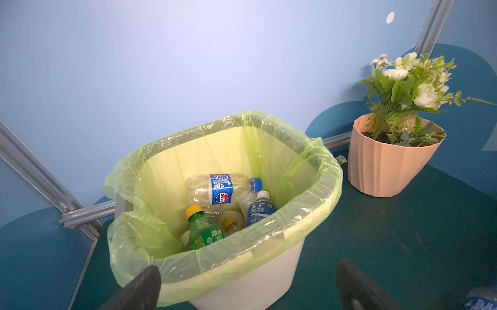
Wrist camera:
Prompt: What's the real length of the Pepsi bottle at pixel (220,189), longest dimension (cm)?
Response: 15.0 centimeters

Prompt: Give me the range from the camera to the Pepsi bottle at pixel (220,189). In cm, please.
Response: 34.0 centimeters

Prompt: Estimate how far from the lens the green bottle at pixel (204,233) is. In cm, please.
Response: 28.6 centimeters

